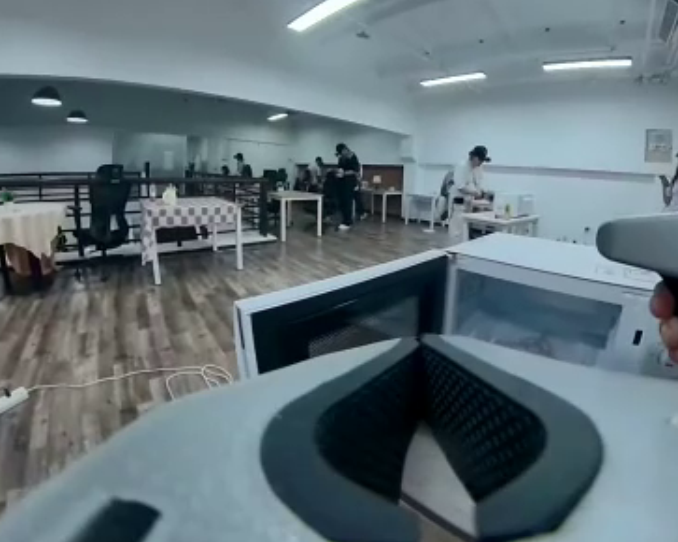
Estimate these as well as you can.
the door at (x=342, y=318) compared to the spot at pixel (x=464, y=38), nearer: the door at (x=342, y=318)
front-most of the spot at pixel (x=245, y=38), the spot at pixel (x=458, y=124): the spot at pixel (x=245, y=38)
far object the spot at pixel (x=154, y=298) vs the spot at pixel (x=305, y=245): the spot at pixel (x=305, y=245)
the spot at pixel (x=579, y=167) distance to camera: 3.41 m
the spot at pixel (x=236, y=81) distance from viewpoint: 3.42 m
